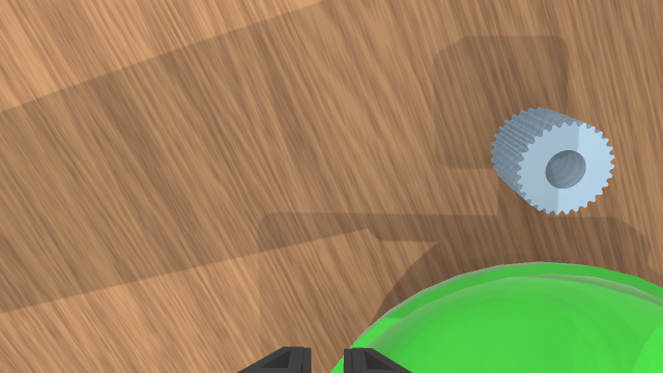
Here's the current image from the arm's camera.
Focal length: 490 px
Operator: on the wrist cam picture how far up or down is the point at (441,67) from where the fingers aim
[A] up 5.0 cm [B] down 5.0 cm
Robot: [A]
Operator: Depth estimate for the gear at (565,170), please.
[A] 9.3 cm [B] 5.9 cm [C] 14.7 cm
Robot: [C]
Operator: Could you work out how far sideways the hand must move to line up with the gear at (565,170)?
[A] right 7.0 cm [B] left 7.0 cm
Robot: [A]
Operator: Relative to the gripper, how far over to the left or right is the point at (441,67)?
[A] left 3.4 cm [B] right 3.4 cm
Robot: [B]
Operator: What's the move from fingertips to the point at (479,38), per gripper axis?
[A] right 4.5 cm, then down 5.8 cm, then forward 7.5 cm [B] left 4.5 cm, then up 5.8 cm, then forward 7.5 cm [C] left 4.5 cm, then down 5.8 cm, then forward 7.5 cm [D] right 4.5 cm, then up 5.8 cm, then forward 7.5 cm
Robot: [D]
